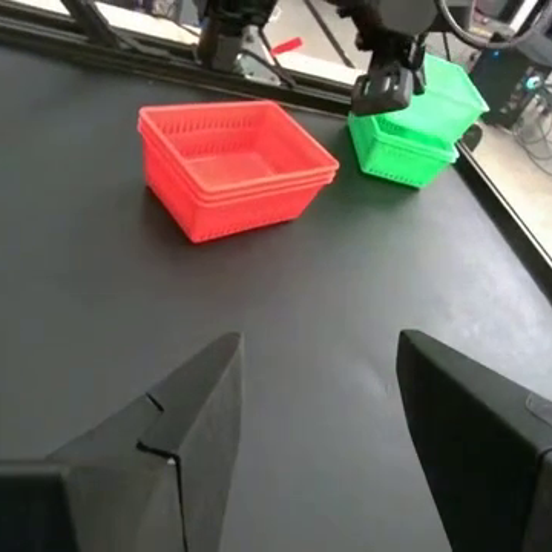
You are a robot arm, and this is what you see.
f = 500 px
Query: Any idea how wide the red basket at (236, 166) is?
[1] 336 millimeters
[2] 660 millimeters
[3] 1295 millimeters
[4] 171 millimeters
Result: 4
